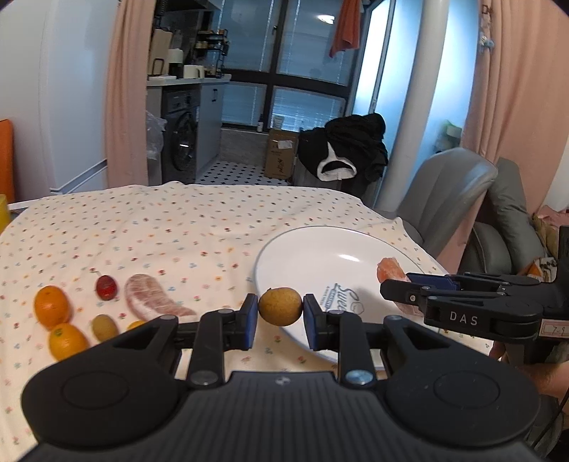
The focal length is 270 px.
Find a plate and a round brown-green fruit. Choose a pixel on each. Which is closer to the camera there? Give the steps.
Plate: at (326, 262), depth ≈ 32.5 cm
Round brown-green fruit: at (279, 305), depth ≈ 14.3 cm
Comparison: 14.3 < 32.5
Answer: round brown-green fruit
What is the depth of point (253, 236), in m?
0.364
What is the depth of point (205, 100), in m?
1.913
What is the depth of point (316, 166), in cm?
116.0
